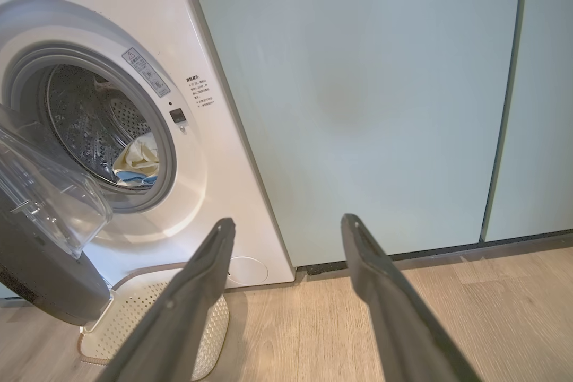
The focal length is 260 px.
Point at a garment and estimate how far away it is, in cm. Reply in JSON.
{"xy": [137, 162], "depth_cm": 64.4}
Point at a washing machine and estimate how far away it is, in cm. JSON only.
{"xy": [95, 68], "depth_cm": 39.9}
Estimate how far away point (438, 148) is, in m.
0.43
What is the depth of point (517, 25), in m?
0.32
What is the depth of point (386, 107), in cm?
39.6
